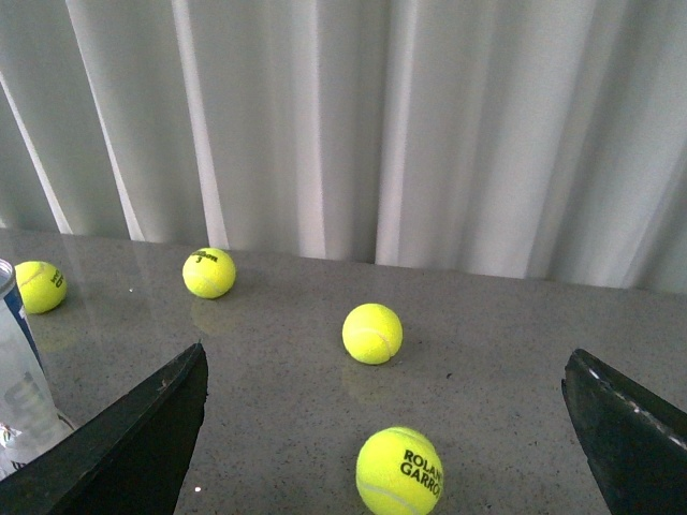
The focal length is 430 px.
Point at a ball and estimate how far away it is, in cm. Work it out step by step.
Location: (399, 471)
Opposite edges: (356, 471), (442, 471)
Span in the image = 442 − 356 = 86 px
Physical span ≈ 6.3 cm
Distance from the camera = focal length × physical span / span in the image = 430 × 6.3 / 86 = 31.5 cm
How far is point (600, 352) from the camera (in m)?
0.509
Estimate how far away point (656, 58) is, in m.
0.491
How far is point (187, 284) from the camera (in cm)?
57.1
